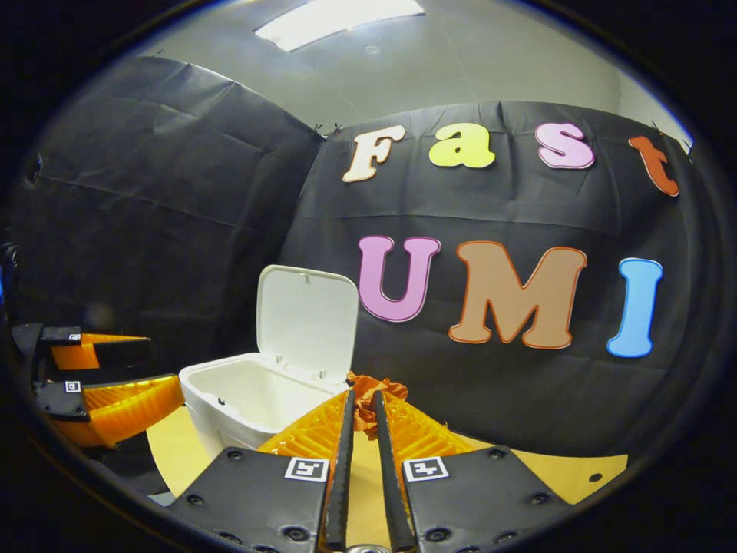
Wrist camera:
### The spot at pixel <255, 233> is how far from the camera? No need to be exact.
41 inches

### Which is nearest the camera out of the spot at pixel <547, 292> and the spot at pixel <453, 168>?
the spot at pixel <547, 292>

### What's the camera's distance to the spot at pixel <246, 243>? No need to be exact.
40 inches

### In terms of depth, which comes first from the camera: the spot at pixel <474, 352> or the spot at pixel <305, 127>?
the spot at pixel <474, 352>

